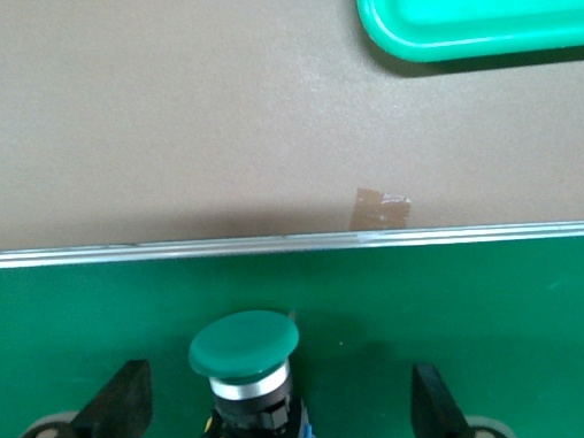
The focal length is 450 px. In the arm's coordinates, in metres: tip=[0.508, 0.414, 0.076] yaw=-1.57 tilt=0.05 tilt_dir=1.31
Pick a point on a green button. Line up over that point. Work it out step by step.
Green button: pixel (246, 383)
Spot straight below the gripper: (285, 375)
Gap right in the image ≈ -0.012 m
Gap up in the image ≈ 0.003 m
Image right, in the arm's axes = (cos(yaw), sin(yaw)) = (cos(-1.57), sin(-1.57)) = (0.001, -1.000)
Image up, in the arm's axes = (-sin(yaw), cos(yaw)) = (1.000, 0.001)
Move = gap right * image right + gap up * image up = -0.012 * (0.001, -1.000) + 0.003 * (1.000, 0.001) = (0.003, 0.012) m
Goal = tip + move = (0.508, 0.414) + (0.003, 0.012) = (0.511, 0.426) m
Distance to move = sqrt(0.003^2 + 0.012^2) = 0.012 m
Already lined up (within 0.02 m)? 0.012 < 0.02, so yes
